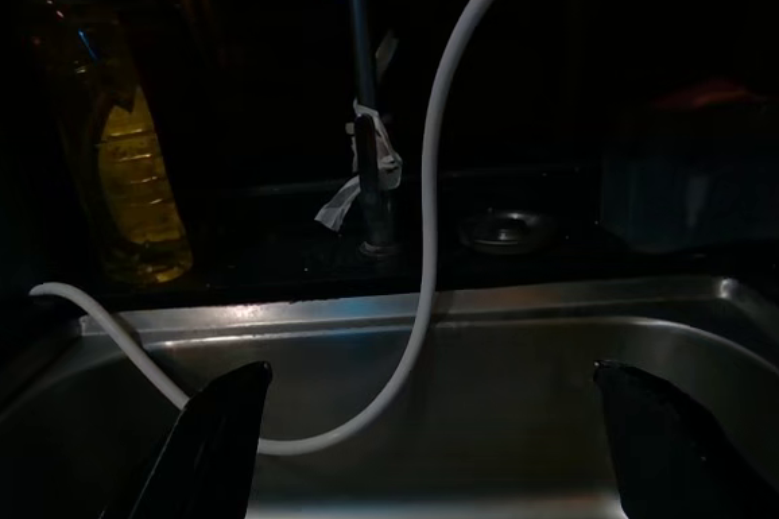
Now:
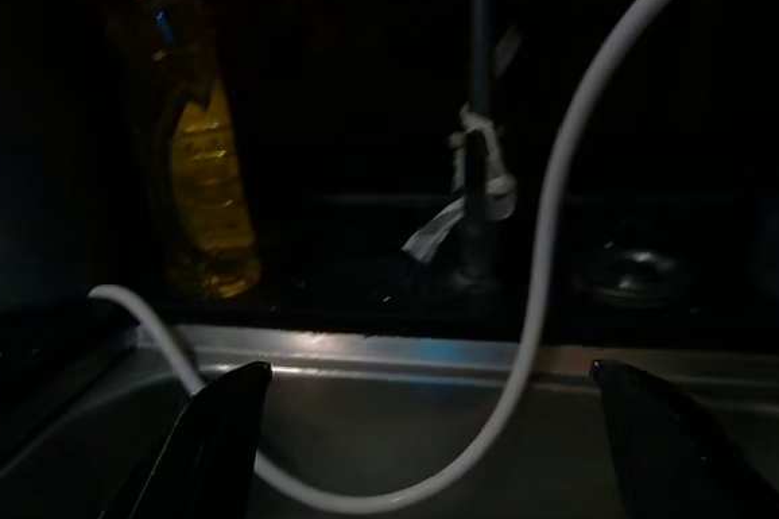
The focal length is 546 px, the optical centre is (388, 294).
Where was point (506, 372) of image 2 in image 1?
[412, 317]
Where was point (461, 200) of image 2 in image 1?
[359, 176]
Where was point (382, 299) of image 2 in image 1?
[302, 271]
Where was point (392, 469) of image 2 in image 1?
[327, 416]
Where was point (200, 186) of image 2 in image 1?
[129, 185]
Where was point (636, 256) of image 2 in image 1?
[509, 215]
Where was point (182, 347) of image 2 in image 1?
[126, 330]
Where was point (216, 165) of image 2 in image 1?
[143, 166]
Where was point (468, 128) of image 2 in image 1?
[358, 114]
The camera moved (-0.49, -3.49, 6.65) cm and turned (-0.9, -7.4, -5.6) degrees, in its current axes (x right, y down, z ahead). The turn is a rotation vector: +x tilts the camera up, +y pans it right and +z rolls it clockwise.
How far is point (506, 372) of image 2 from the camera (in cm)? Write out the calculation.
Same point in image 1: (412, 317)
Lens distortion: small
With the camera's turn undone = (412, 317) rotated by (0.9, 7.4, 5.6) degrees = (481, 314)
Disparity in y = 314 − 372 = -58 px
Pixels from centre = 314 − 294 = 20 px
Depth = (focal length × move down − pixels from centre × move ahead) ÷ disparity = (546 × (-3.49) − 20 × 6.65) ÷ (-58) = (-1905.54 − 133) ÷ (-58) = -2038.54 ÷ (-58) = 35.1 cm
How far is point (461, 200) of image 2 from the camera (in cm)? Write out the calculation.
Same point in image 1: (359, 176)
Lens distortion: small
With the camera's turn undone = (359, 176) rotated by (0.9, 7.4, 5.6) degrees = (442, 168)
Disparity in y = 168 − 200 = -32 px
Pixels from centre = 168 − 294 = -126 px
Depth = (focal length × move down − pixels from centre × move ahead) ÷ disparity = (546 × (-3.49) − (-126) × 6.65) ÷ (-32) = (-1905.54 − (-837.9)) ÷ (-32) = -1067.64 ÷ (-32) = 33.4 cm
